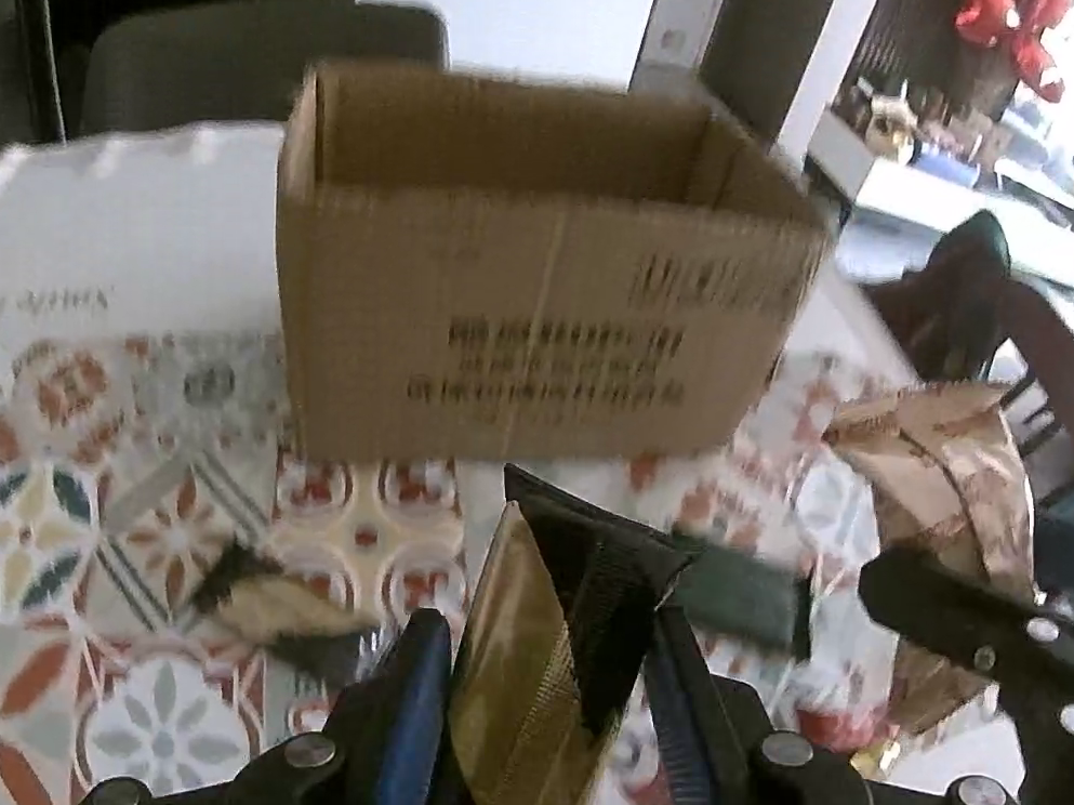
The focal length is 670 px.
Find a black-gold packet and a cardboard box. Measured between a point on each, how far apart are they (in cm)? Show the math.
Black-gold packet: pixel (574, 584), depth ≈ 11.1 cm
Cardboard box: pixel (508, 267), depth ≈ 23.8 cm
Gap in the image plane ≈ 9.4 cm
Depth gap = 23.8 − 11.1 = 12.7 cm
Total distance = √(gap in the image plane² + depth gap²) = √(9.4² + 12.7²) = 15.8 cm
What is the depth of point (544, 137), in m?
0.34
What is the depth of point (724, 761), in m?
0.08
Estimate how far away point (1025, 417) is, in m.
0.54
